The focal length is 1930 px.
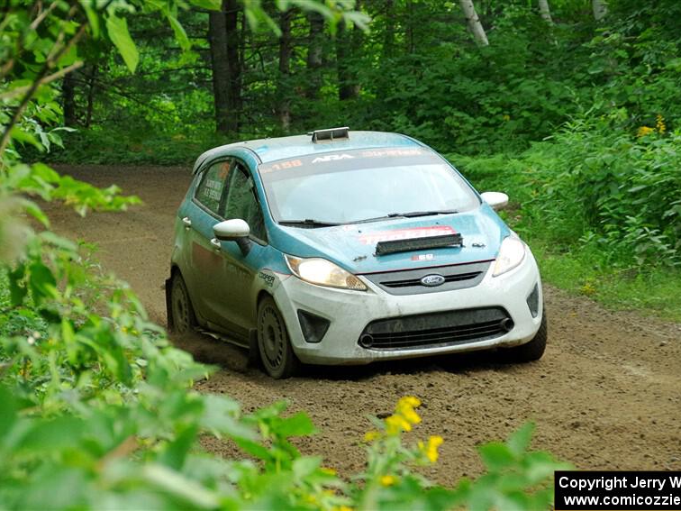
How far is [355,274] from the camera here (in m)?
13.8

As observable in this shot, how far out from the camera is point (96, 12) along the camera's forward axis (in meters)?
5.63

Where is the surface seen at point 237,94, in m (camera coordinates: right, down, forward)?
(-2.86, -4.48, 53.58)

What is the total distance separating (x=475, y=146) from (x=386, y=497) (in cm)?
3111

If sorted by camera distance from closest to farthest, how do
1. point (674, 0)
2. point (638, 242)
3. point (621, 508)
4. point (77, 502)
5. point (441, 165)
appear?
point (77, 502) → point (621, 508) → point (441, 165) → point (638, 242) → point (674, 0)

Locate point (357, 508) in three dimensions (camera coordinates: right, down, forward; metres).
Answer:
(0.04, 0.65, 4.97)

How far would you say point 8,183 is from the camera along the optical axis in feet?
15.9

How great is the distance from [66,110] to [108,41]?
5280 cm

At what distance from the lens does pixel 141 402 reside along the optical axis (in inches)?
208

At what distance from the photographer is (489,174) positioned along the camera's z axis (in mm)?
31944

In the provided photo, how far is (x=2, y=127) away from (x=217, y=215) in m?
7.88

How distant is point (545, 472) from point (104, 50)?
399 cm

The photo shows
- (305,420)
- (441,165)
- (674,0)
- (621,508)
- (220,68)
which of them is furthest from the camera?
(220,68)

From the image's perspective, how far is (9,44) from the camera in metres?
5.70

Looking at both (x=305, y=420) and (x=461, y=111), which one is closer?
(x=305, y=420)

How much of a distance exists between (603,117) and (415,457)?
2161cm

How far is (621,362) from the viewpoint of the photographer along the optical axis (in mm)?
14606

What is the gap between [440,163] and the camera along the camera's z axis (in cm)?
1670

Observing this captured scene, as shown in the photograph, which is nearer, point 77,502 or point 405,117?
point 77,502

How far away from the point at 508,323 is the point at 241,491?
890cm

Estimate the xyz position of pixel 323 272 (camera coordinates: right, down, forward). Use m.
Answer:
(-0.12, 0.12, 13.94)

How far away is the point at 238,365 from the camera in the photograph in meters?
15.5
